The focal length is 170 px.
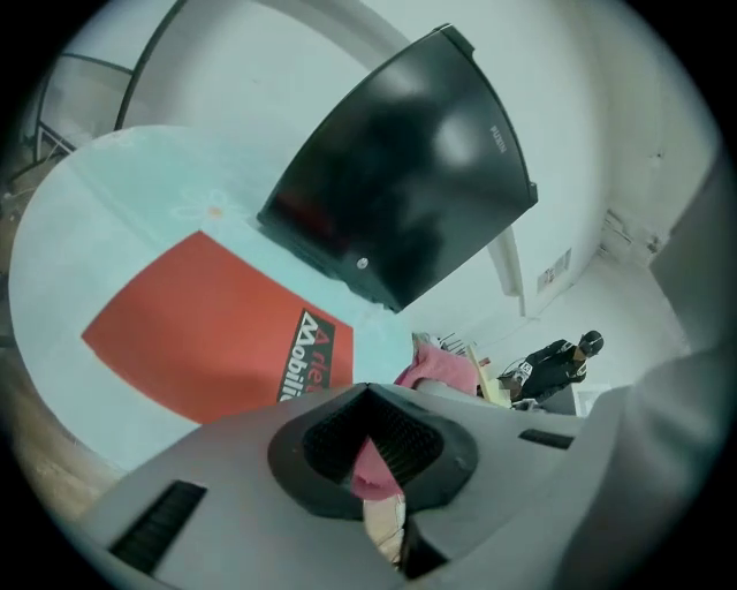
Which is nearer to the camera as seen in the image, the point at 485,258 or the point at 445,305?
the point at 485,258

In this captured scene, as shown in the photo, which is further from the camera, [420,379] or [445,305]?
[445,305]

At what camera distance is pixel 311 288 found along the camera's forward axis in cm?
30.2

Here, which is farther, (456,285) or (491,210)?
(456,285)

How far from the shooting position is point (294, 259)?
311mm

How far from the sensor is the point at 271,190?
394 mm

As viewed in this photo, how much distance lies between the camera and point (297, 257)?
0.32 metres

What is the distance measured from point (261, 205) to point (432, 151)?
35.7cm

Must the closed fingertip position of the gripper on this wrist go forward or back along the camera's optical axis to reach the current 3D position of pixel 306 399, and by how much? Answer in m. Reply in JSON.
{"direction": "back", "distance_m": 0.027}

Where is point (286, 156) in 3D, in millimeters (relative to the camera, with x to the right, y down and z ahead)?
(-367, -619, 605)

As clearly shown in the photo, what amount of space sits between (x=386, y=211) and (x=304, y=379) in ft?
0.90

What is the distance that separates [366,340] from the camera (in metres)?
0.33

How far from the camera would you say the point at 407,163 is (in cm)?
22.7

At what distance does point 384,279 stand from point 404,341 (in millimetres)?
173

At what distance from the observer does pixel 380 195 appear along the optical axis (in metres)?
0.26

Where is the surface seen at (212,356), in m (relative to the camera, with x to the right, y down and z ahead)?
(-0.125, 0.049, 0.107)

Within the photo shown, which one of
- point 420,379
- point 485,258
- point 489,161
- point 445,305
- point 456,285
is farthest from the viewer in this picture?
point 445,305

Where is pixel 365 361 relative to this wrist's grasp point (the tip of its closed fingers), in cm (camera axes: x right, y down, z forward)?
(-1.4, 6.0, 17.8)

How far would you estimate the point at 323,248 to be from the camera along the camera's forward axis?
0.31 m

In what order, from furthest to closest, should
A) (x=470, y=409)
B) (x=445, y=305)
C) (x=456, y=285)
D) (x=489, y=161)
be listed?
1. (x=445, y=305)
2. (x=456, y=285)
3. (x=489, y=161)
4. (x=470, y=409)

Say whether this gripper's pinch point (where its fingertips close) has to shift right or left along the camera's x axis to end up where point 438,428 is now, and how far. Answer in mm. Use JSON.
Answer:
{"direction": "right", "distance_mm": 19}

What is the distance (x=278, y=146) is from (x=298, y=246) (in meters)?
0.68

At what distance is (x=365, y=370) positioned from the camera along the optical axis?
27.4 cm

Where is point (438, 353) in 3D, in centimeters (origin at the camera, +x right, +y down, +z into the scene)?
(6.2, 5.1, 14.4)

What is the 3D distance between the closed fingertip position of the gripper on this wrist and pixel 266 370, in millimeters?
103

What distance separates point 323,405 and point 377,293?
1.098ft

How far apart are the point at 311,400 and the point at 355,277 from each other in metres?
0.29
